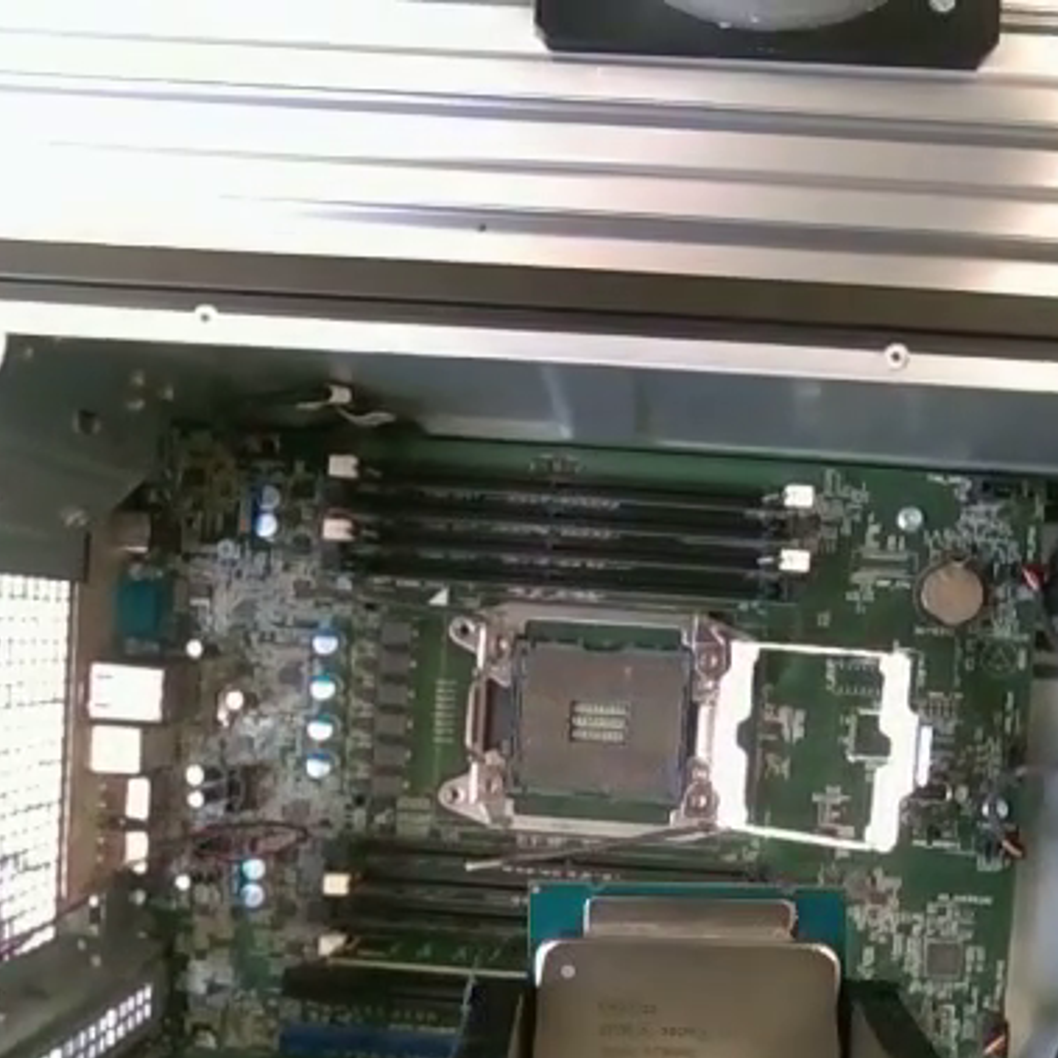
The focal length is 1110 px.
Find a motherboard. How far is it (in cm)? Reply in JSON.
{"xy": [501, 671], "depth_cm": 37.2}
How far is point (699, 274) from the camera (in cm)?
21.9
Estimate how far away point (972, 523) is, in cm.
36.9
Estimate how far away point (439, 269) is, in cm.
21.9
